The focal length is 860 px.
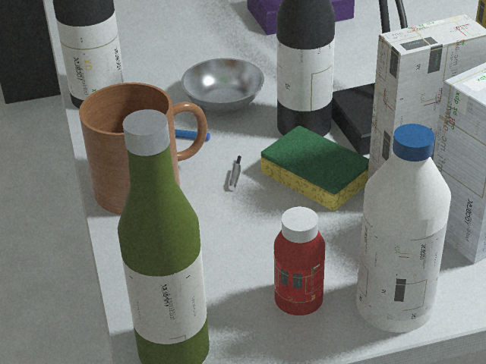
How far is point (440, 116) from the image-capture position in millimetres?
745

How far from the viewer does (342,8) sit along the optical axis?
1.131 meters

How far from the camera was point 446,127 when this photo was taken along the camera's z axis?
2.437ft

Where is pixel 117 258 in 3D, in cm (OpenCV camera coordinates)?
(-11.8, 7.2, 80.5)

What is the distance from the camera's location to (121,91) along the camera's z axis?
0.860 meters

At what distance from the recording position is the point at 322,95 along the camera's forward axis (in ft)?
2.976

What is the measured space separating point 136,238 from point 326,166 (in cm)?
30.1

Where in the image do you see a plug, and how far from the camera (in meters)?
(235, 174), 0.882 meters

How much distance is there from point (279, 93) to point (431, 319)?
0.309m

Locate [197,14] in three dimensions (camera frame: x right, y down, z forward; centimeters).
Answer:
(-6.3, -23.0, 117.2)

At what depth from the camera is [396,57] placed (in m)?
0.742

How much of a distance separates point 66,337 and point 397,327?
3.432 ft

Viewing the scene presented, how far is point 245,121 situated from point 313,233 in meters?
0.301

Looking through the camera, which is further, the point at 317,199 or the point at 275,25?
the point at 275,25

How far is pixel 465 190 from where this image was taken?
75.4cm

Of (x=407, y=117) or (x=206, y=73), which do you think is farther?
(x=206, y=73)

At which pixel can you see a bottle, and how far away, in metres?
(161,250), 0.609 metres

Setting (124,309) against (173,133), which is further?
(173,133)

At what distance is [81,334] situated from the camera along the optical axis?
5.403ft
